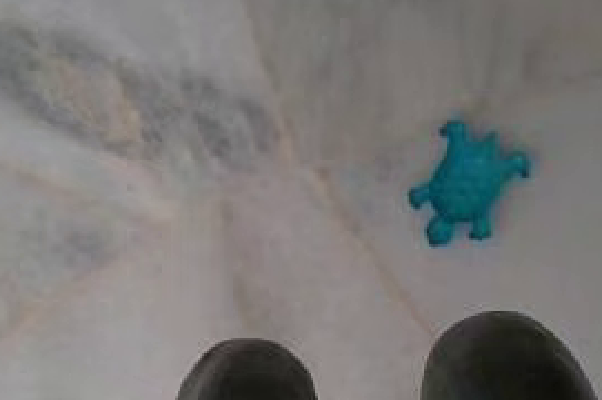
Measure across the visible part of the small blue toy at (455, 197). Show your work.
Physical size ~ 9.4 cm
Endpoints: (428, 240), (497, 133)
Size in the image = sqrt((497 - 428)**2 + (240 - 133)**2) = 127 px
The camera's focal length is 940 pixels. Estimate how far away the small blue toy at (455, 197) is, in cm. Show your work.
Distance from the camera = focal length * physical size / size in the image = 940 * 9.4 / 127 = 69.6 cm
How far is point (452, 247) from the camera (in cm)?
69.8
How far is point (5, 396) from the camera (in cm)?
75.6
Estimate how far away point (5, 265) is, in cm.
76.2
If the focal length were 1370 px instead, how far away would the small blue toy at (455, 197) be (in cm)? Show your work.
Distance from the camera = focal length * physical size / size in the image = 1370 * 9.4 / 127 = 101.4 cm
